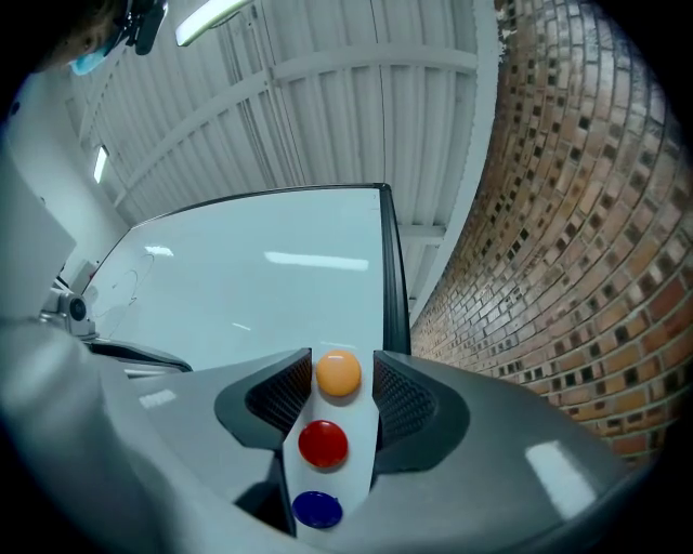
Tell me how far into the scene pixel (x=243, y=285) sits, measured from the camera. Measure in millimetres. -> That's 152 millimetres.
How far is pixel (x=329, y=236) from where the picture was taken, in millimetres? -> The camera is 184 millimetres from pixel (x=329, y=236).
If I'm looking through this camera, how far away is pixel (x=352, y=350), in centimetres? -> It's about 12 centimetres away.
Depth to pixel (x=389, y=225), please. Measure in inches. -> Depth: 8 inches.
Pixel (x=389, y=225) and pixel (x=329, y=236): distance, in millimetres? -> About 74 millimetres.
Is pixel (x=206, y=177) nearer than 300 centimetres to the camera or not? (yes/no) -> Yes.
